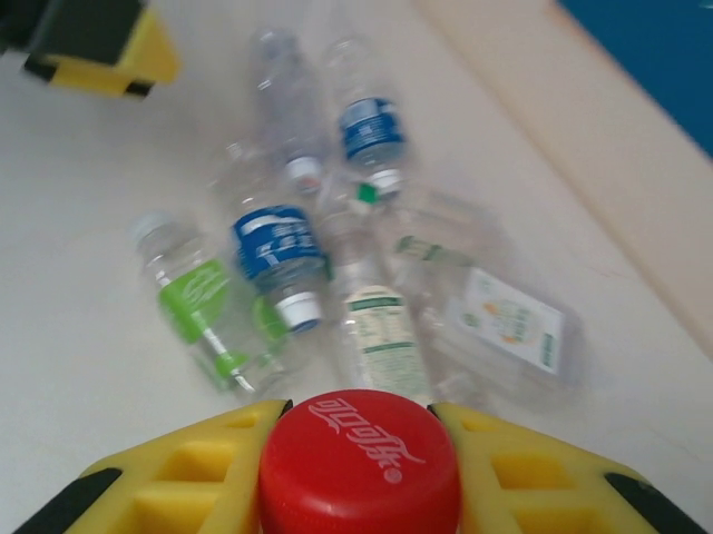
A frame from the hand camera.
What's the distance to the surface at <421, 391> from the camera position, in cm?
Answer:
28.3
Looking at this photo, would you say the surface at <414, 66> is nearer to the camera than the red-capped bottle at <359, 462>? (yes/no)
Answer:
No.
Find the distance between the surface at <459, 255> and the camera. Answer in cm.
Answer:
37.4
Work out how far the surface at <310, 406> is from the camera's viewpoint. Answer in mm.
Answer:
77
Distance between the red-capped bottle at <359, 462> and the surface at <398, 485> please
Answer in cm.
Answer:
0.7
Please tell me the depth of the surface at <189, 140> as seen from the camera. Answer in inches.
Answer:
16.0
